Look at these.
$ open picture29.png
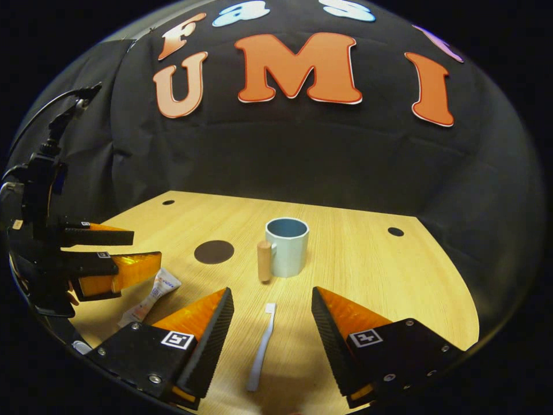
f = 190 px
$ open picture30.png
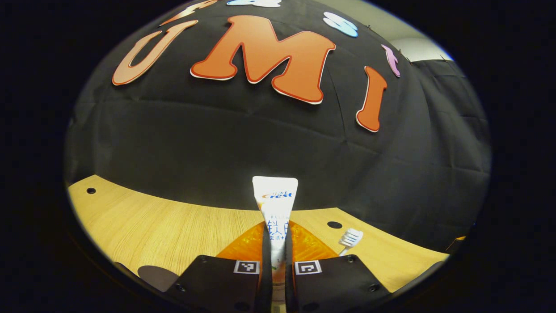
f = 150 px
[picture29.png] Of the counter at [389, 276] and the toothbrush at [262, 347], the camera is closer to the toothbrush.
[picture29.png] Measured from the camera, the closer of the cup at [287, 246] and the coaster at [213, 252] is the cup.
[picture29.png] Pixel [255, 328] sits 20.1 cm from the camera.
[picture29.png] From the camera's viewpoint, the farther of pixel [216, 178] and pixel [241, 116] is pixel [216, 178].
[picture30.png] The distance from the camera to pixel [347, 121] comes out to 43.3 cm.
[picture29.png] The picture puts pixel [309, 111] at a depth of 43.1 cm.
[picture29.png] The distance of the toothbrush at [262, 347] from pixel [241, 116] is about 60.3 cm.
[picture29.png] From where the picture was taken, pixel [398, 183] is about 47.5 cm away.
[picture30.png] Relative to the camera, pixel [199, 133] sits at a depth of 31.5 cm.
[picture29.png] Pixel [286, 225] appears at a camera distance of 32.7 cm.
